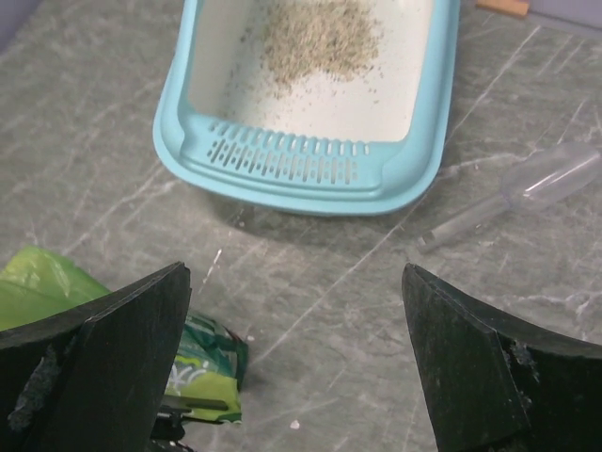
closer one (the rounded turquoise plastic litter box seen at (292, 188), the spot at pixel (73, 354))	spot at pixel (73, 354)
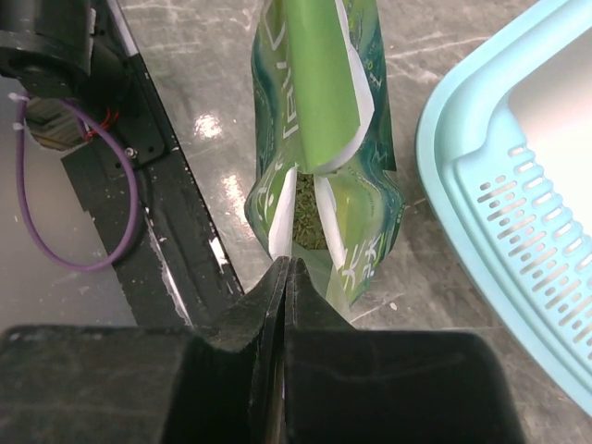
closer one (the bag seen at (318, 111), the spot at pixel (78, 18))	bag seen at (318, 111)
